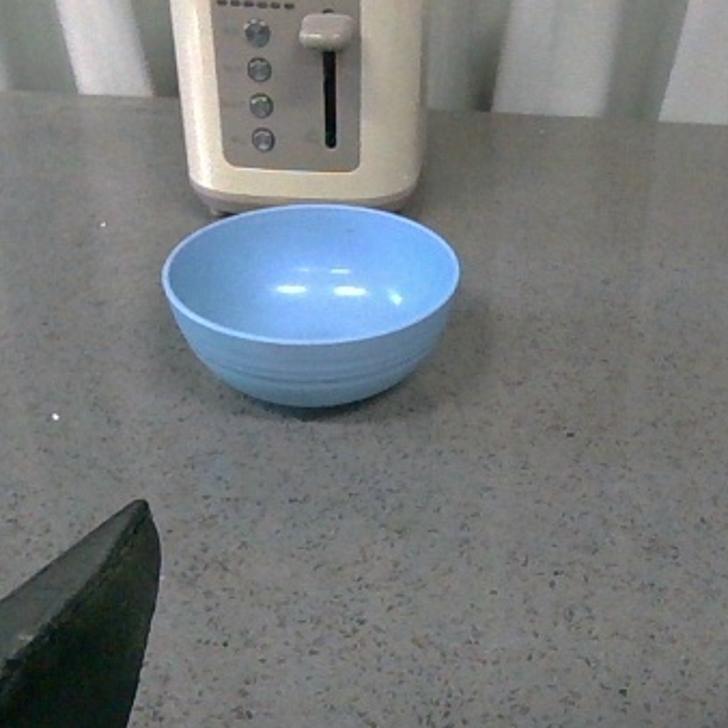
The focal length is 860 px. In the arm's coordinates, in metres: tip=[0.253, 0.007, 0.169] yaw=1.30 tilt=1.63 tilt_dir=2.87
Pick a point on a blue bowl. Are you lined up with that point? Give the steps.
Blue bowl: at (311, 306)
Spot straight below the gripper: below the image
Error right in the image ≈ -0.064 m
Error up in the image ≈ 0.331 m
Image right, in the arm's axes = (cos(yaw), sin(yaw)) = (cos(1.30), sin(1.30)) = (0.267, 0.964)
Image up, in the arm's axes = (-sin(yaw), cos(yaw)) = (-0.964, 0.267)
Move = error right × image right + error up × image up = -0.064 × (0.267, 0.964) + 0.331 × (-0.964, 0.267) = (-0.336, 0.027) m
Goal = tip + move = (0.253, 0.007) + (-0.336, 0.027) = (-0.083, 0.034) m
Distance to move = √((-0.336)² + 0.027²) = 0.337 m
Lined up (within 0.02 m)? 0.337 ≥ 0.02, so no
